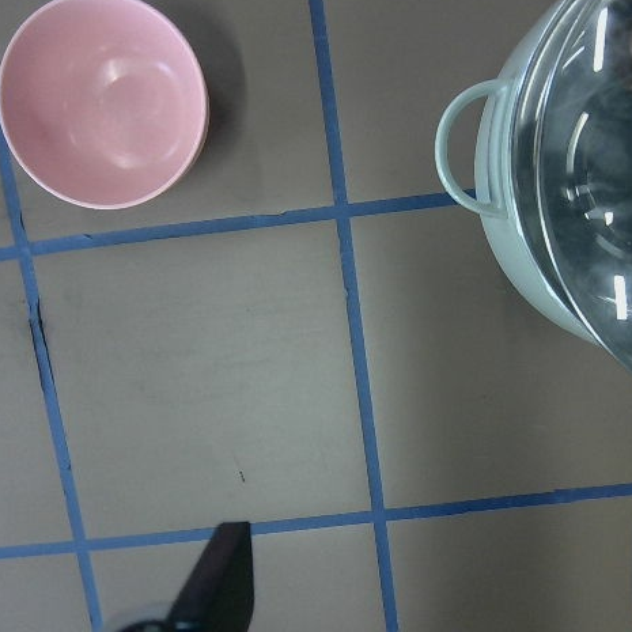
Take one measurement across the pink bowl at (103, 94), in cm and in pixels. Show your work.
Actual size ≈ 13.3 cm
Opposite edges: (10, 145), (194, 53)
Size in the image = √((194 - 10)² + (145 - 53)²) = 206 px
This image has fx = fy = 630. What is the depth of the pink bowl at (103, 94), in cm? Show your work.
Distance from the camera = focal length × actual size / size in the image = 630 × 13.3 / 206 = 40.7 cm
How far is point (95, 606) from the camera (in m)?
0.507
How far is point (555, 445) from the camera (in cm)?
47.9
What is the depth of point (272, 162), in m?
0.452
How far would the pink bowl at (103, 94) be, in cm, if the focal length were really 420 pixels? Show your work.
Distance from the camera = focal length × actual size / size in the image = 420 × 13.3 / 206 = 27.1 cm
